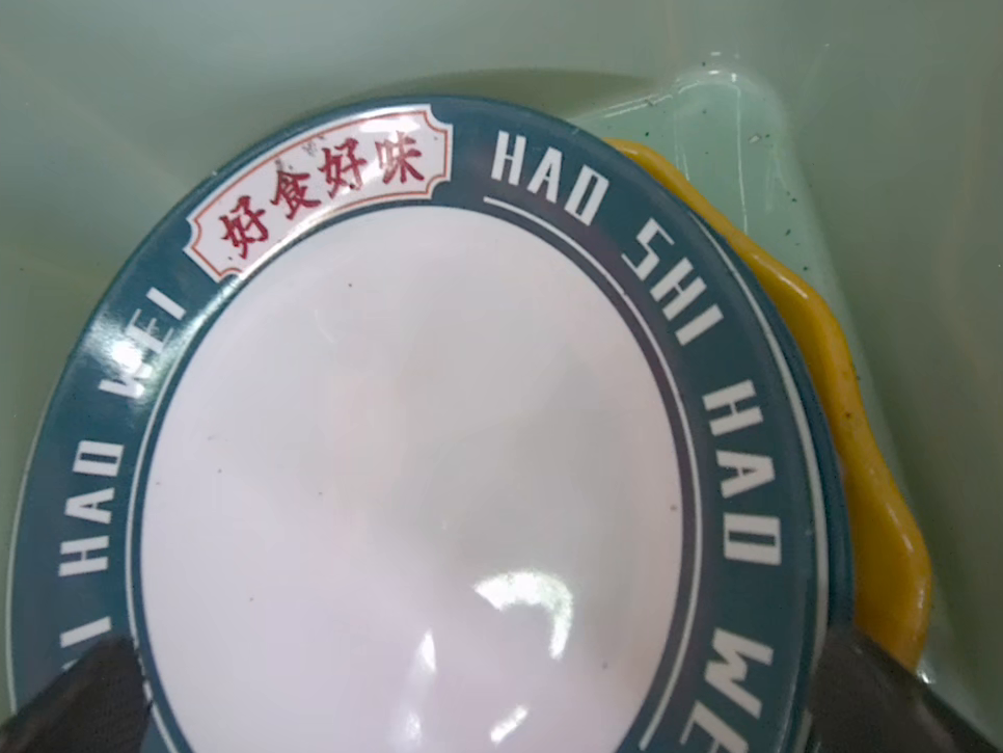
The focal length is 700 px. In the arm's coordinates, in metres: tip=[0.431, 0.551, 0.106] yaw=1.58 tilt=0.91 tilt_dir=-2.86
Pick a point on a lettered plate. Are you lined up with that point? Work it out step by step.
Lettered plate: at (435, 480)
Going straight down, the gripper lands at: (553, 645)
Error right in the image ≈ -0.026 m
Error up in the image ≈ 0.031 m
Image right, in the arm's axes = (cos(yaw), sin(yaw)) = (cos(1.58), sin(1.58)) = (-0.009, 1.000)
Image up, in the arm's axes = (-sin(yaw), cos(yaw)) = (-1.000, -0.009)
Move = error right × image right + error up × image up = -0.026 × (-0.009, 1.000) + 0.031 × (-1.000, -0.009) = (-0.031, -0.026) m
Goal = tip + move = (0.431, 0.551) + (-0.031, -0.026) = (0.400, 0.525) m
Length of the move = √((-0.031)² + (-0.026)²) = 0.040 m
Lined up (within 0.02 m)? 0.040 ≥ 0.02, so no
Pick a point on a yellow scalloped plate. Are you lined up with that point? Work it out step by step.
Yellow scalloped plate: at (905, 593)
Going straight down, the gripper lands at: (553, 645)
Error right in the image ≈ 0.063 m
Error up in the image ≈ 0.008 m
Image right, in the arm's axes = (cos(yaw), sin(yaw)) = (cos(1.58), sin(1.58)) = (-0.009, 1.000)
Image up, in the arm's axes = (-sin(yaw), cos(yaw)) = (-1.000, -0.009)
Move = error right × image right + error up × image up = 0.063 × (-0.009, 1.000) + 0.008 × (-1.000, -0.009) = (-0.009, 0.063) m
Goal = tip + move = (0.431, 0.551) + (-0.009, 0.063) = (0.422, 0.614) m
Length of the move = √((-0.009)² + 0.063²) = 0.064 m
Lined up (within 0.02 m)? 0.064 ≥ 0.02, so no
